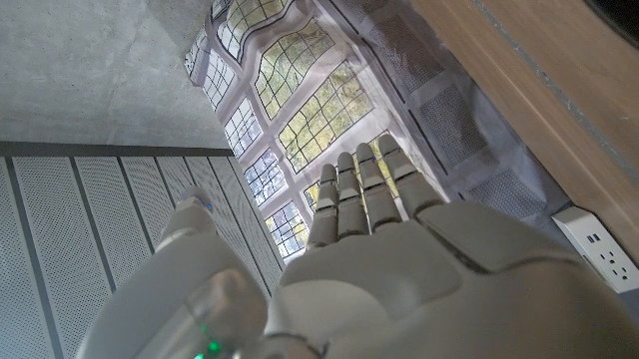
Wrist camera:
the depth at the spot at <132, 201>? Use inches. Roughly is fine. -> 50 inches.
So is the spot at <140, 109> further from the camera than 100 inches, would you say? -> No.
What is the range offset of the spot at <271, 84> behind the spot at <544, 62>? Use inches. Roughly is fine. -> 21 inches.
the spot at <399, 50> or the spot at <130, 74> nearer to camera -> The spot at <399, 50>.
